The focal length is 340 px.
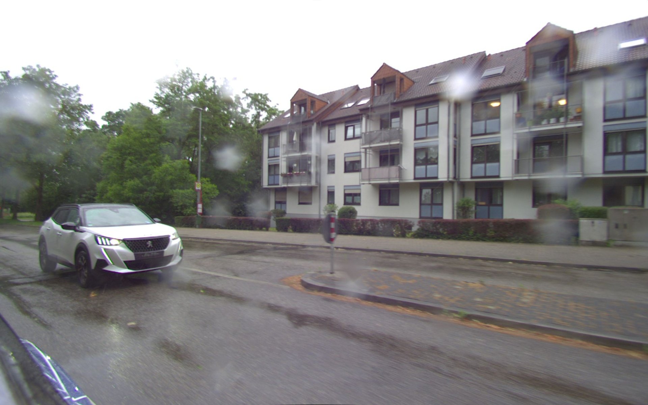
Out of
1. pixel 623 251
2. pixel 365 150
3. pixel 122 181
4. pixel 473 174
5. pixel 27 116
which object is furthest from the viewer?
pixel 27 116

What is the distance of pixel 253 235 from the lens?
17949mm

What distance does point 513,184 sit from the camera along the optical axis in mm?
21293

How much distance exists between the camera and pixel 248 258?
2223cm

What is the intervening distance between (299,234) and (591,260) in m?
12.6

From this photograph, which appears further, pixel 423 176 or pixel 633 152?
pixel 423 176

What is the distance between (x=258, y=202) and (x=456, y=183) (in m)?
24.7

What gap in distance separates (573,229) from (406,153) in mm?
12581

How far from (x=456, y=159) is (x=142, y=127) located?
27.5m

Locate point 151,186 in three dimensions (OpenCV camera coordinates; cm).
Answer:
(-1577, -134, 3161)

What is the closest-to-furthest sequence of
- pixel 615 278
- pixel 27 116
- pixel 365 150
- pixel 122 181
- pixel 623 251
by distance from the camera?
pixel 623 251, pixel 615 278, pixel 365 150, pixel 122 181, pixel 27 116

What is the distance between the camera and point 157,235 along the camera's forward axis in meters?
6.77

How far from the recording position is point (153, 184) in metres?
30.6

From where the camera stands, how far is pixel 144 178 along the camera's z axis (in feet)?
120

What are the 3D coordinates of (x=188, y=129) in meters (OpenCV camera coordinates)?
(-13.00, -6.98, 33.62)

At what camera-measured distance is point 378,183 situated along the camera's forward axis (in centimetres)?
2650

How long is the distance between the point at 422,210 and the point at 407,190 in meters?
1.78

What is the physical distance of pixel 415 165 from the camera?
23.5 meters

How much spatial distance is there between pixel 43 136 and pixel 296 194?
31.5 m

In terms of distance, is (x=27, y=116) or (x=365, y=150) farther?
(x=27, y=116)

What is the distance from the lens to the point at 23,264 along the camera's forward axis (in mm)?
8439

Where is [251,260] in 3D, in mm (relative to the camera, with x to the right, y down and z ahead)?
(-4448, 3780, 22099)

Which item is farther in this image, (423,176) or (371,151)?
(371,151)
